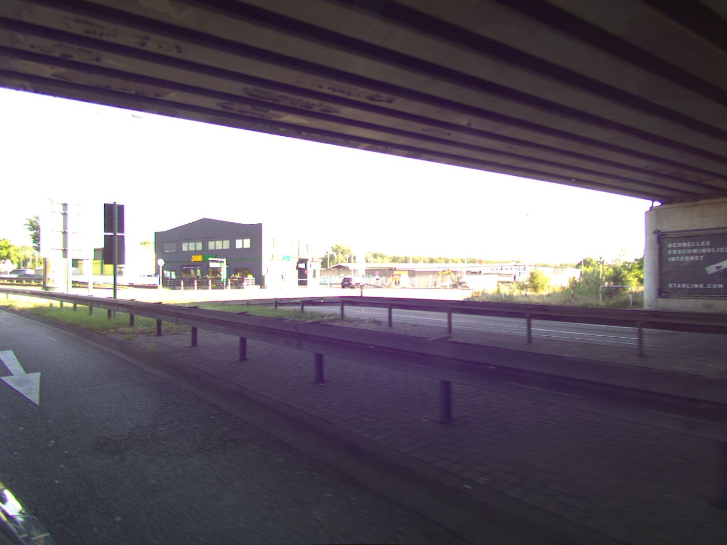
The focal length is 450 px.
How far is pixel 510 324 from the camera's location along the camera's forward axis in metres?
15.0

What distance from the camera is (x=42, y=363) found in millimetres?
7671

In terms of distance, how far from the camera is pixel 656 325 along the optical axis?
7803mm

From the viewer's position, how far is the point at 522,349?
821cm

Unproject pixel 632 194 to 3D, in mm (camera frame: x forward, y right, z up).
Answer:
(19717, 11702, 3285)

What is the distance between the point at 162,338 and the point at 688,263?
20.9 metres

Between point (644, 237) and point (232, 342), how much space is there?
20.1m

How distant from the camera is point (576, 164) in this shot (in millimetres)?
14521

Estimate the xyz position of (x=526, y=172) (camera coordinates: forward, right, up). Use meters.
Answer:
(15.57, 5.59, 3.34)

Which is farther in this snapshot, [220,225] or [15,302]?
[220,225]

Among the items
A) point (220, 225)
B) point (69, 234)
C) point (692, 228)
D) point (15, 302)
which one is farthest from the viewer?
point (220, 225)

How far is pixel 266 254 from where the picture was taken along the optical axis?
52196mm

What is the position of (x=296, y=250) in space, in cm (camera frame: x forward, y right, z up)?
(5787, -859, 271)

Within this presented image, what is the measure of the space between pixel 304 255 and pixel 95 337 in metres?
49.5

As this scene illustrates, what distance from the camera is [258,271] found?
51709 millimetres

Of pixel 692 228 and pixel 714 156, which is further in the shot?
pixel 692 228

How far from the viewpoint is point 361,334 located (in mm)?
10200

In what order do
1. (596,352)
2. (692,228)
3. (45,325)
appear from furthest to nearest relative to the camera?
(692,228) > (45,325) > (596,352)

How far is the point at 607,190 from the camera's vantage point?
1855 centimetres

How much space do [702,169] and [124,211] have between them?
1996 cm

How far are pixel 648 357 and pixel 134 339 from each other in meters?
9.59

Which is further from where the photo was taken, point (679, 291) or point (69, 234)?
point (69, 234)

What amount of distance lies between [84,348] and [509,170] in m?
13.2
